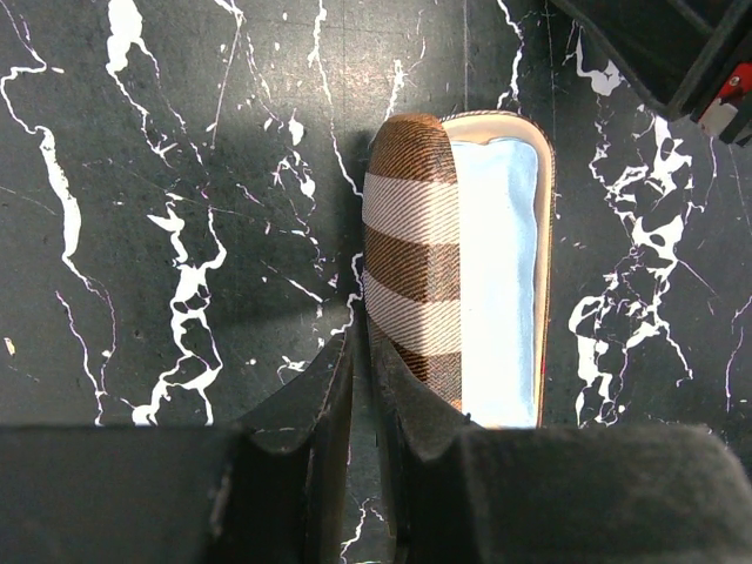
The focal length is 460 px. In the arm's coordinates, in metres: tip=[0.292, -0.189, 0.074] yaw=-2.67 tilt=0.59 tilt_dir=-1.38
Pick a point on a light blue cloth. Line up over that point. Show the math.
Light blue cloth: pixel (497, 173)
Where the gripper would land: (340, 288)
Gap right in the picture ≈ 0.062 m
Gap up in the picture ≈ 0.050 m
Picture right, in the arm's axes = (cos(yaw), sin(yaw)) = (cos(-2.67), sin(-2.67)) = (-0.891, -0.454)
Picture up, in the arm's axes = (-sin(yaw), cos(yaw)) = (0.454, -0.891)
Move = gap right × picture right + gap up × picture up = 0.062 × (-0.891, -0.454) + 0.050 × (0.454, -0.891) = (-0.033, -0.073) m
New position = tip + move = (0.292, -0.189) + (-0.033, -0.073) = (0.259, -0.262) m
Length of the move = √((-0.033)² + (-0.073)²) = 0.080 m
Lined up to begin with (within 0.02 m)? 0.080 ≥ 0.02, so no
